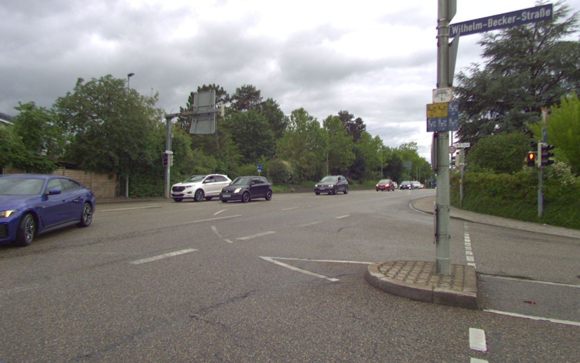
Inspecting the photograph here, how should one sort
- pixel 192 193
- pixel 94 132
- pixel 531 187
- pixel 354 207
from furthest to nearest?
pixel 94 132 → pixel 192 193 → pixel 354 207 → pixel 531 187

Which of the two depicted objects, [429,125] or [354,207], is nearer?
[429,125]

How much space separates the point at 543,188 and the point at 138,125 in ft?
77.5

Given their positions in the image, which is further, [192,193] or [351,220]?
[192,193]

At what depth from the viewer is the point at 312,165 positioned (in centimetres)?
4918

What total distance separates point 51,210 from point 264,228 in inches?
208

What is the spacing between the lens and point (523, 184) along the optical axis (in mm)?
15295

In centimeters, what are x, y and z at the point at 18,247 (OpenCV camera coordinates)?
(-536, 126, 731)

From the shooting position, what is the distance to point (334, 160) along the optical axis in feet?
197

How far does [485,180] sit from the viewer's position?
17.1 metres

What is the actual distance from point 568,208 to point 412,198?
13.0m

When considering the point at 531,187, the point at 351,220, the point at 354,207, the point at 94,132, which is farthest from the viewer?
the point at 94,132

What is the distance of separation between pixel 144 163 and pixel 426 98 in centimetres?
2556

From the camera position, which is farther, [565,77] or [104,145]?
[565,77]

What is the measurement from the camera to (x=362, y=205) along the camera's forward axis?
18.8 m

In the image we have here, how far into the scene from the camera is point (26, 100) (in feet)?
72.7

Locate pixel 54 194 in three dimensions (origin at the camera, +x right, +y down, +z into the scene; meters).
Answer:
(-5.83, 0.31, 9.13)

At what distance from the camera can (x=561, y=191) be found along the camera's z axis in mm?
14290

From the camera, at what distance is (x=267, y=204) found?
18.7 metres

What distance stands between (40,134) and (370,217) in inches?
763

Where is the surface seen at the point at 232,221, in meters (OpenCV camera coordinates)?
(-1.82, 1.22, 11.86)

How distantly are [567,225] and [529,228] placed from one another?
5.27 ft

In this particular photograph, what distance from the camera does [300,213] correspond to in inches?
574
